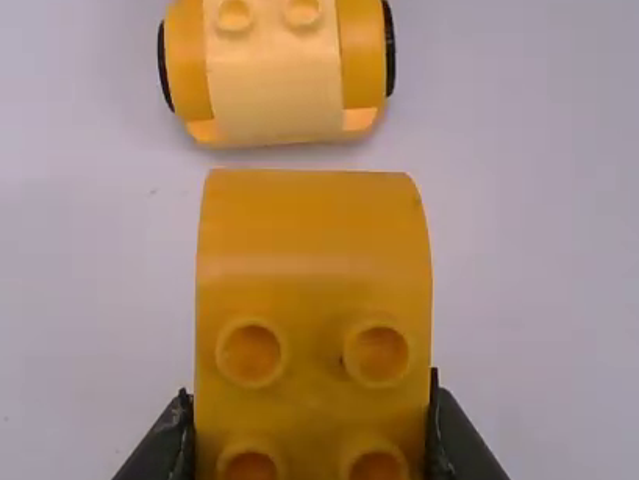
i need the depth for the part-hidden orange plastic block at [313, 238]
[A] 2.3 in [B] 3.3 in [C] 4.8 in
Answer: [B]
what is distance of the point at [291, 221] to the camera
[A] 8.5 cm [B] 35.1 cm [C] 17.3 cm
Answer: [A]
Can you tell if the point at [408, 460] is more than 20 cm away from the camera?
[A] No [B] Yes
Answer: [A]
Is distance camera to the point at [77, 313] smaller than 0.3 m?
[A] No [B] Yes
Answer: [B]
